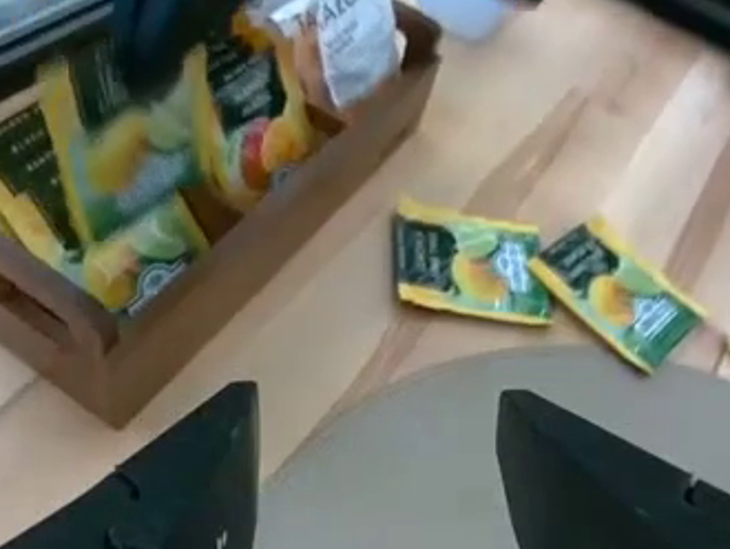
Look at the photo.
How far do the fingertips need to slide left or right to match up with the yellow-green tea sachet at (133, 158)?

left by 7.8 cm

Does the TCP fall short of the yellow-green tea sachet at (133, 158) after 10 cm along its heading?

yes

